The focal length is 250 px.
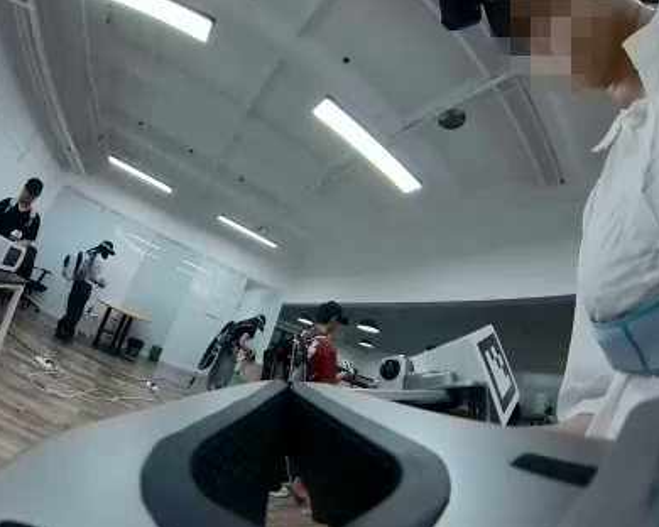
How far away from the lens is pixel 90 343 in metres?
2.821

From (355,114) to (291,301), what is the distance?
432.6 cm

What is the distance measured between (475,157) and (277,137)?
2623 mm

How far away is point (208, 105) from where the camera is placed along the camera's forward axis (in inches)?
117.95

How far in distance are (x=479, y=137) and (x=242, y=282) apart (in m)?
5.090

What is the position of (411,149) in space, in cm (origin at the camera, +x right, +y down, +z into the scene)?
(102.8, -138.0, 295.5)

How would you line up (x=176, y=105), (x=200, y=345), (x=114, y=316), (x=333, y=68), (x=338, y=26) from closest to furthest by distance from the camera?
(x=338, y=26) → (x=333, y=68) → (x=176, y=105) → (x=114, y=316) → (x=200, y=345)

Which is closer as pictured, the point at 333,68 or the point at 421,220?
the point at 333,68

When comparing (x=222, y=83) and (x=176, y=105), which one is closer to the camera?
(x=222, y=83)

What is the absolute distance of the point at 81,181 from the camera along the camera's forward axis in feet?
11.283

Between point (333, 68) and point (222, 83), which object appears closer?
point (333, 68)

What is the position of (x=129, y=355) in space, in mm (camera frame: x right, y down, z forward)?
(-3397, 1641, 3424)

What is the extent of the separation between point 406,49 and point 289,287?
17.284 ft

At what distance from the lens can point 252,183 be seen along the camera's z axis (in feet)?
15.112

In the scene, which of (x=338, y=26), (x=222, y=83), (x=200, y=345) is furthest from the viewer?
(x=200, y=345)

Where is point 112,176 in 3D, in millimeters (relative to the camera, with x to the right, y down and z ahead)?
(-4336, -1806, 3865)

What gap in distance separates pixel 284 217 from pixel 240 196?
1035 millimetres

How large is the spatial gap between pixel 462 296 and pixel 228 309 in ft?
14.603

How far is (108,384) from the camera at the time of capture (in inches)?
78.65

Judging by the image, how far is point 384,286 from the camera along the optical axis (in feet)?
13.514

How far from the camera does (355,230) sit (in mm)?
5174

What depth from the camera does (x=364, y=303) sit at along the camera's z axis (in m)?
4.310

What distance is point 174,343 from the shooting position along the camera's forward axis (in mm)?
4334
